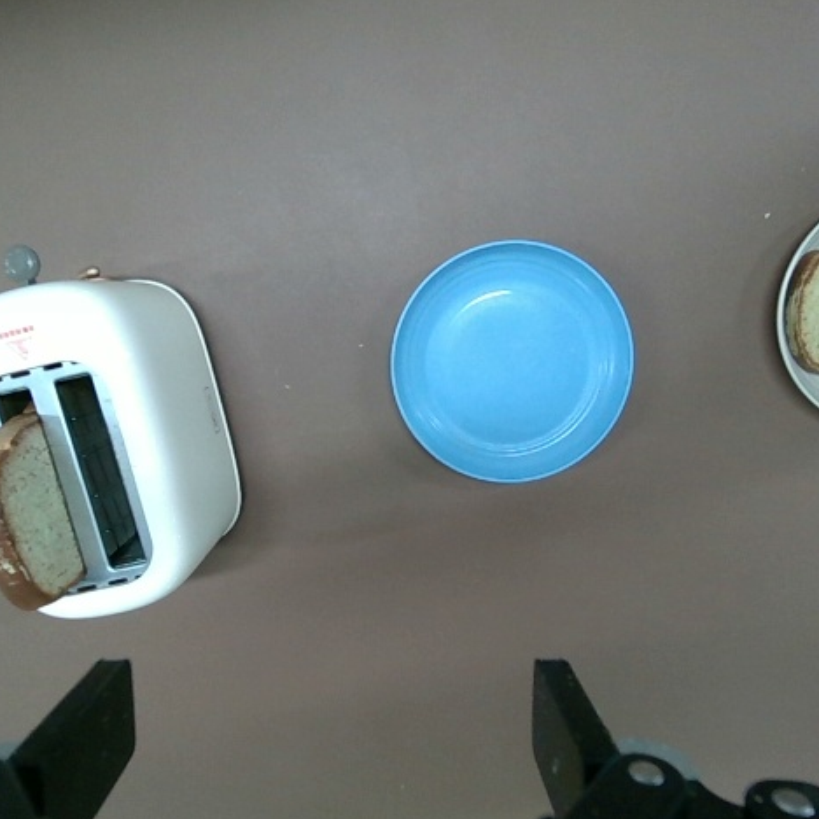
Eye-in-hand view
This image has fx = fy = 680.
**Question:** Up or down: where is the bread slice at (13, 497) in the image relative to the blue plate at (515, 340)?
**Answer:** down

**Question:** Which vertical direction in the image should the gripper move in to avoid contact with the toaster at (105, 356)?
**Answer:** down

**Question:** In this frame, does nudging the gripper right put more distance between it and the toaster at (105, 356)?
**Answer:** yep

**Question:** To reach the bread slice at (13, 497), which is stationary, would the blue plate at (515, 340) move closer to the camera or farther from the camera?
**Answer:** closer

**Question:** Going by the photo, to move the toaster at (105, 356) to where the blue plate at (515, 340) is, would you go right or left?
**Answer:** right

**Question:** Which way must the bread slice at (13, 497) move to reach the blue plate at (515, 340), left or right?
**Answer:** right

